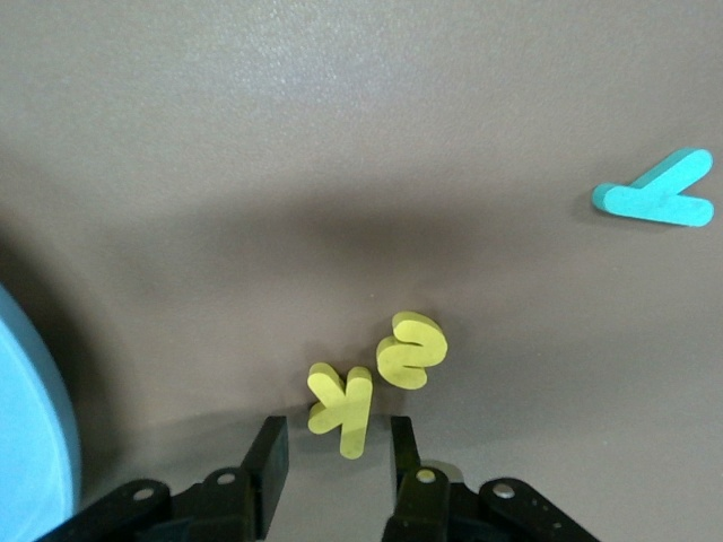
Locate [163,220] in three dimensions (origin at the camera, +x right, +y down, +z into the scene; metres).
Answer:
(-0.063, -0.017, 0.136)

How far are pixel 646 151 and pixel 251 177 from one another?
0.396ft

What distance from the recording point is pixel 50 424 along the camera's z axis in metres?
0.12

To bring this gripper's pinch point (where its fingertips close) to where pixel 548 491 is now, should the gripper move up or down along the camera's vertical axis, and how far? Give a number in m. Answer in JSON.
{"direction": "down", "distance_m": 0.022}

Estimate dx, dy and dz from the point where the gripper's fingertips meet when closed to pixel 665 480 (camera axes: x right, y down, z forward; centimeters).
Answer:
(12.8, 1.8, 0.6)

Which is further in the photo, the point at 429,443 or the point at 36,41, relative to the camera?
the point at 429,443

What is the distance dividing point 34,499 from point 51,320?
0.06m

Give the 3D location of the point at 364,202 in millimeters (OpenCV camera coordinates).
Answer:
(0, -23, 135)

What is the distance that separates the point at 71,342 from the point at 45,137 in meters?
0.07

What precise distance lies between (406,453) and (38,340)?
0.375 feet

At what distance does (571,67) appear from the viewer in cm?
12.5

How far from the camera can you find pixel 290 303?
145 millimetres

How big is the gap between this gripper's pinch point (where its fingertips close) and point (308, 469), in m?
0.01

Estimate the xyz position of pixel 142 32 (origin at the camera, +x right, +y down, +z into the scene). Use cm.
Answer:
(-6.2, -6.8, 12.0)

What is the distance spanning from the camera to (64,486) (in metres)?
0.13

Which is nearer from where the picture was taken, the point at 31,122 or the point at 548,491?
the point at 31,122

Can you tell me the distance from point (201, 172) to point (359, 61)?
0.06m

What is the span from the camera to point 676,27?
0.402 feet

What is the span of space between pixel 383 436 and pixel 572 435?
7.1 cm

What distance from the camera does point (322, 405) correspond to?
152 millimetres

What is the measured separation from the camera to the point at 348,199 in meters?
0.14

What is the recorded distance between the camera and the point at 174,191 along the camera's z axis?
0.13 metres

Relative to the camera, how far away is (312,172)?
132 millimetres

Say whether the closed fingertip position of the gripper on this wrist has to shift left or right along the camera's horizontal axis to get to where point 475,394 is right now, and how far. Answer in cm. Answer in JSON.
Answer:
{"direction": "right", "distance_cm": 5.0}
